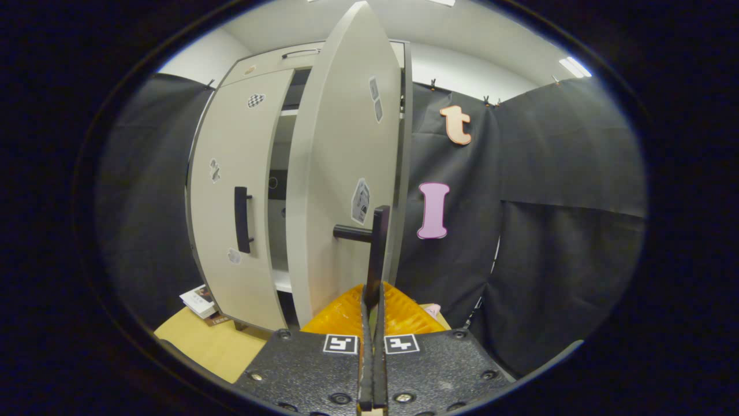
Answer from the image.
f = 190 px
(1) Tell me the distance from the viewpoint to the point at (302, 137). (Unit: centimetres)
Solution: 9.9
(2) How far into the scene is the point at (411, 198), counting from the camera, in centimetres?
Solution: 88.3
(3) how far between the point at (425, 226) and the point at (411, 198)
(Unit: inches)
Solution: 6.7
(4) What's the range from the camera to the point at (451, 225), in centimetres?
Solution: 88.6
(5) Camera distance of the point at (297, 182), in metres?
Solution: 0.102
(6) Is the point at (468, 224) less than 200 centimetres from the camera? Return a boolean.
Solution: True
